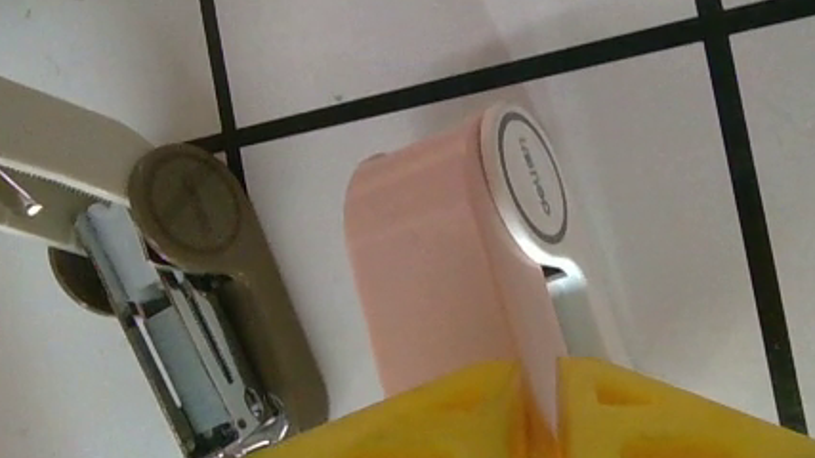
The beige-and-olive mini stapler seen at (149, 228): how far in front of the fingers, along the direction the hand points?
Roughly 1.6in

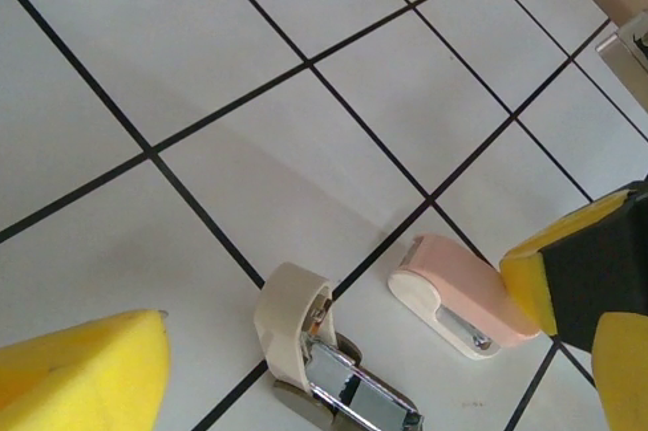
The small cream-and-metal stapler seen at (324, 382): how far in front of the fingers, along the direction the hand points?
Roughly 2.6in

